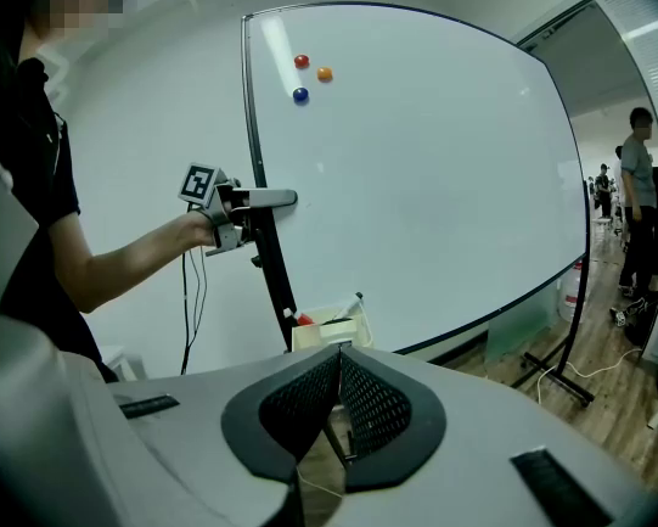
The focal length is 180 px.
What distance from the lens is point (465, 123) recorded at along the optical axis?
0.878ft

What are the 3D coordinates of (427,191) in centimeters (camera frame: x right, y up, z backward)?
(18.2, 13.2, -29.6)

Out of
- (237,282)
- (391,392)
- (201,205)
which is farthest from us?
(237,282)

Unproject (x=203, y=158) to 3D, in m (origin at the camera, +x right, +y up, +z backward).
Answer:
(-0.590, 0.471, -0.689)

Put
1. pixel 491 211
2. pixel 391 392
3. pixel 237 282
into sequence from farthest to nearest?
pixel 237 282, pixel 491 211, pixel 391 392

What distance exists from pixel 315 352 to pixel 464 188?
1.290 ft

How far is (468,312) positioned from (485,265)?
110mm

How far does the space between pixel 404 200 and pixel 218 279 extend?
2.723 feet

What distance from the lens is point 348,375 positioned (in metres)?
0.096

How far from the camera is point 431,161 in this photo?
0.936ft

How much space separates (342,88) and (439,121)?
205 millimetres

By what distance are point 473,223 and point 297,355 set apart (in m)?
0.400

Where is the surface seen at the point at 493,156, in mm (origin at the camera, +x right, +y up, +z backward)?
(366, 237, -279)

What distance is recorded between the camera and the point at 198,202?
24.2cm

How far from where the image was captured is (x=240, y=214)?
0.918 ft

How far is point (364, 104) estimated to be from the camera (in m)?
0.265

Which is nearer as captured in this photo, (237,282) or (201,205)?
(201,205)

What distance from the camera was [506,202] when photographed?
298 mm

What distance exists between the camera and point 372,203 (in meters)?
0.300

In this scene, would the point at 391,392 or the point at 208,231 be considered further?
the point at 208,231

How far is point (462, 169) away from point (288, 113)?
0.355 meters

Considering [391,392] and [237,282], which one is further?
[237,282]

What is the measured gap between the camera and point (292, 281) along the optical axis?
31.9cm
